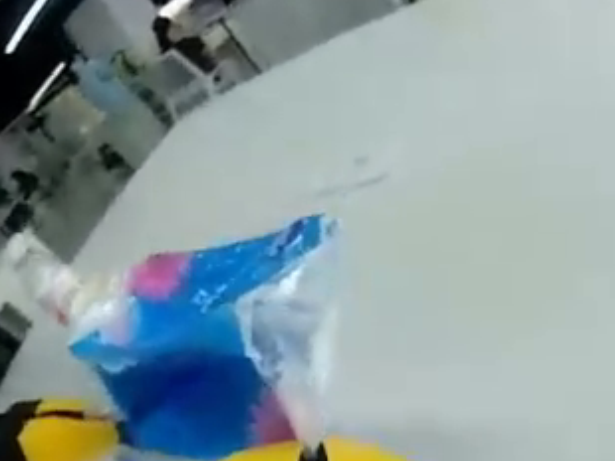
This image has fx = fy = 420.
Q1. Measure the point at [229, 94] to the point at [282, 14], straight line. Give it in centimetres. Number only.
A1. 30.0

Q2. Which object lies further away from the lens, the point at [229, 94] or the point at [405, 104]?
A2. point at [229, 94]

Q3. In this image, which is closer: the point at [282, 14] or the point at [118, 344]?
A3. point at [118, 344]

Q4. I want to know how far the point at [508, 8] is from the camera. Give it in centimetres. Number only.
A4. 54.1

Q5. Which one is farther, camera-wise: the point at [516, 374] or the point at [391, 310]?
A5. point at [391, 310]

Q6. If you stretched a string from the point at [508, 8] straight to the point at [118, 344], how long would it be (centimetres)? Number only.
A6. 67.9

